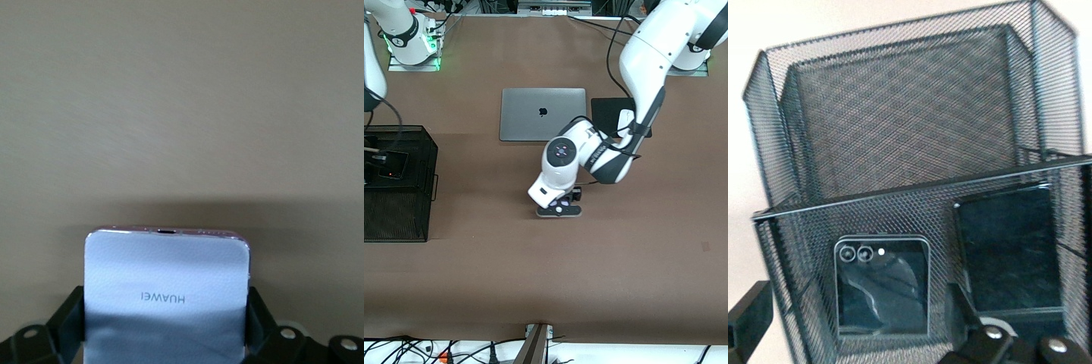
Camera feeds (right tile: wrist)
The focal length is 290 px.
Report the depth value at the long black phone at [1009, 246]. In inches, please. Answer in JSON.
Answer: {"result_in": 8.5}
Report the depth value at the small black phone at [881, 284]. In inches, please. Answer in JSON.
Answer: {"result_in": 8.8}
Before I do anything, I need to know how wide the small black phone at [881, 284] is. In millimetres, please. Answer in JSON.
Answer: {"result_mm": 70}
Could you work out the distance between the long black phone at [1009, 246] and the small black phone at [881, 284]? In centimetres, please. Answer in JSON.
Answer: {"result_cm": 10.0}
